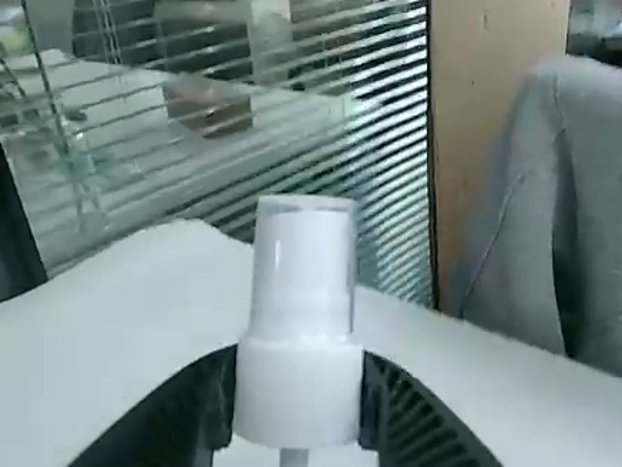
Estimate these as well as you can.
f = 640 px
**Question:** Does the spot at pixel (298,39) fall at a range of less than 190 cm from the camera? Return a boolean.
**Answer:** true

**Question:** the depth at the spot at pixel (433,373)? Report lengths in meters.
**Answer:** 0.460 m

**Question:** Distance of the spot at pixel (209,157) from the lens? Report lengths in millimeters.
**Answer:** 835 mm

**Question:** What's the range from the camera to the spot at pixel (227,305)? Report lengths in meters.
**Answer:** 0.563 m

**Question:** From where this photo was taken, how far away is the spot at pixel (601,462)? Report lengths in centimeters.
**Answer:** 37.9 cm

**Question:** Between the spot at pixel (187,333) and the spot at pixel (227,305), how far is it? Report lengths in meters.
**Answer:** 0.048 m

